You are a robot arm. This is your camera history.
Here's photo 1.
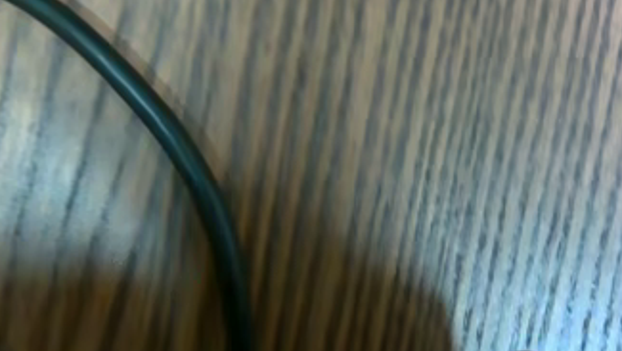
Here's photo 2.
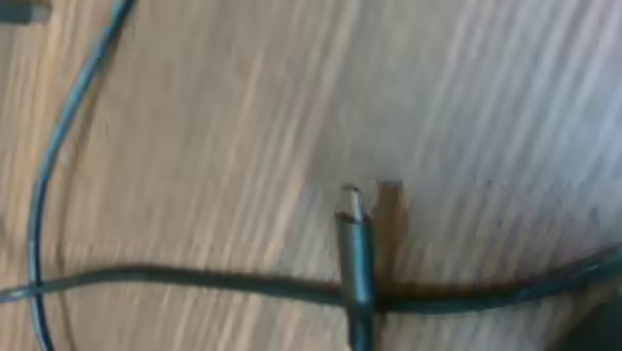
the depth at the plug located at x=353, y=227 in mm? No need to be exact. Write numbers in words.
one hundred sixty-one millimetres
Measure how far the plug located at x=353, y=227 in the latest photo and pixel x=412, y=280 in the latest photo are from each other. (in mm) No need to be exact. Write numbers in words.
twenty-two millimetres
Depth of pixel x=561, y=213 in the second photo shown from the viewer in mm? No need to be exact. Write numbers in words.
one hundred forty-seven millimetres
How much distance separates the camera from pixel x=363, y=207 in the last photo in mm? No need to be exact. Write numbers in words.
one hundred seventy-two millimetres
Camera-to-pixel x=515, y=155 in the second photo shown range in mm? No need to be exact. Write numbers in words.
one hundred fifty-two millimetres
